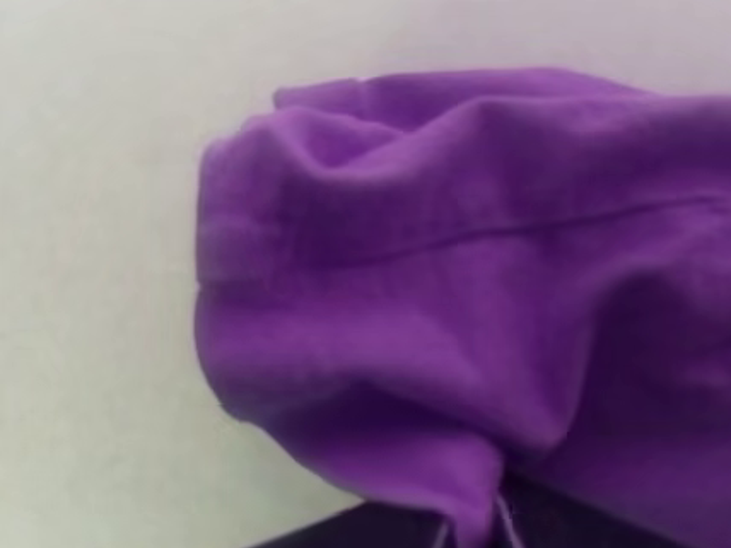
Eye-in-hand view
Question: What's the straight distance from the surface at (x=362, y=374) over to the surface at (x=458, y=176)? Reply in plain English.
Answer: Taking depth into account, the surface at (x=362, y=374) and the surface at (x=458, y=176) are 0.044 metres apart.

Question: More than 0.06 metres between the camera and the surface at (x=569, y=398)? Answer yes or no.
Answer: Yes

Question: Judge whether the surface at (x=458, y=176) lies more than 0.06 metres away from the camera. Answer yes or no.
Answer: Yes

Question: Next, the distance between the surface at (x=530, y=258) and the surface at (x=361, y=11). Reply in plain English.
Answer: distance from the surface at (x=530, y=258) to the surface at (x=361, y=11) is roughly 0.083 metres

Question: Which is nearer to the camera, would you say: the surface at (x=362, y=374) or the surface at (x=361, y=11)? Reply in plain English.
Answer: Weighing the surface at (x=362, y=374) against the surface at (x=361, y=11) for camera distance, the nearer is the surface at (x=362, y=374).

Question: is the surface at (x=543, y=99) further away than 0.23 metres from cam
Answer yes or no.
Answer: No

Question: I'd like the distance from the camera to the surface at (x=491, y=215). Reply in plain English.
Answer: The surface at (x=491, y=215) appears at a camera distance of 0.117 metres.

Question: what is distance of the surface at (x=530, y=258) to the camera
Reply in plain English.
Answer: In camera coordinates, the surface at (x=530, y=258) has a depth of 0.116 metres.

